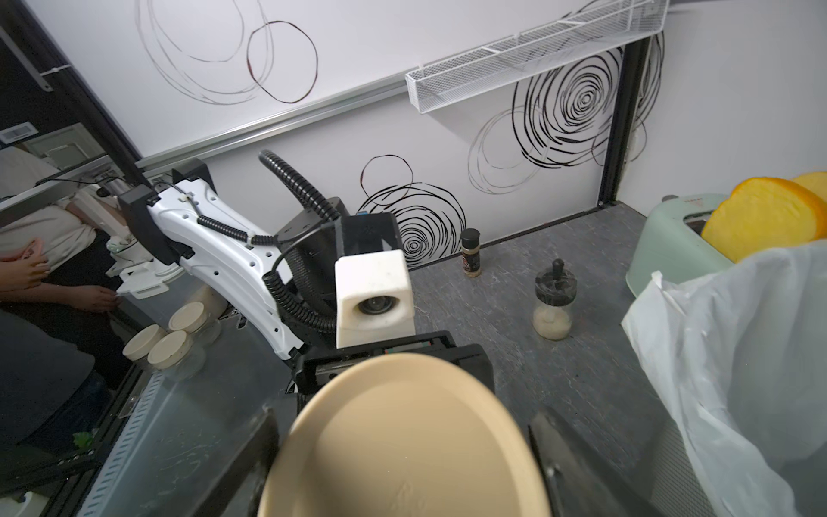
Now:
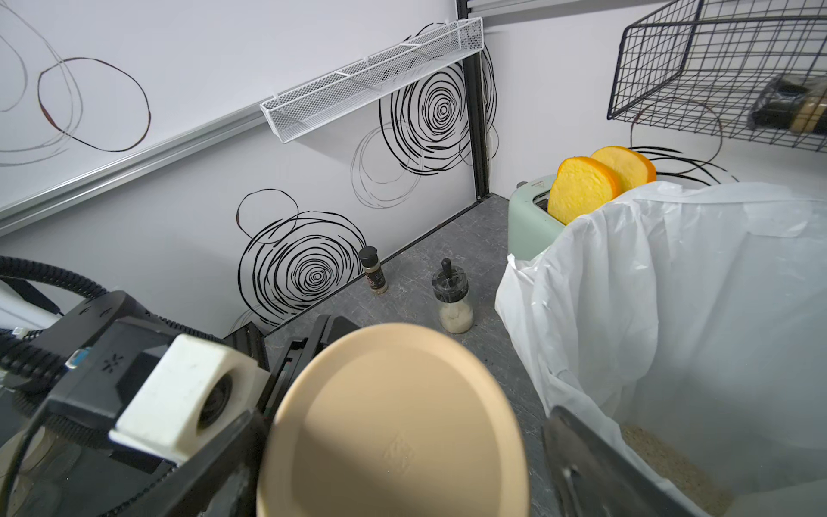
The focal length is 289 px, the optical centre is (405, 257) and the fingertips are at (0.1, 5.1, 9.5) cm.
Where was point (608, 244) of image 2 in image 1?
[805, 290]
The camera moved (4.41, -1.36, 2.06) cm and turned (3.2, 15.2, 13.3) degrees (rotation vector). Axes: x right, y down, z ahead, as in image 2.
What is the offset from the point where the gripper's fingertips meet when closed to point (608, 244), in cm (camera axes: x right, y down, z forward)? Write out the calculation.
Same point in image 1: (805, 290)
Lens distortion: small
Without the rotation = (805, 290) rotated by (-3.2, -15.2, -13.3) degrees = (638, 233)
Disparity in x = 638 - 608 = 30 px
Pixels from centre = 638 - 405 = 233 px
Depth = (focal length · move right - pixels from centre · move ahead) / disparity = (289 · 4.41 - 233 · 2.06) / 30 = (1274.49 - 479.98) / 30 = 794.51 / 30 = 26.5 cm
Right of the camera ≈ 18.7 cm
Down from the camera ≈ -1.1 cm
From the fingertips = (right, down, depth) - fingertips = (18.7, -1.1, 26.5) - (0.1, 5.1, 9.5) = (18.6, -6.2, 17.0) cm
Between the fingers? no
